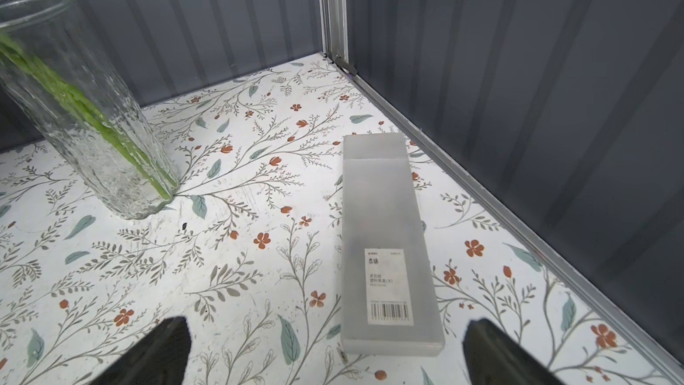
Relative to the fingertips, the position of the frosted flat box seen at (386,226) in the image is higher.
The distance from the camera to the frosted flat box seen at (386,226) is 259mm.
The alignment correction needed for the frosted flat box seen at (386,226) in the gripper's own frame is 49mm to the right and 73mm down.
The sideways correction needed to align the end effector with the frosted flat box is 49mm to the right.
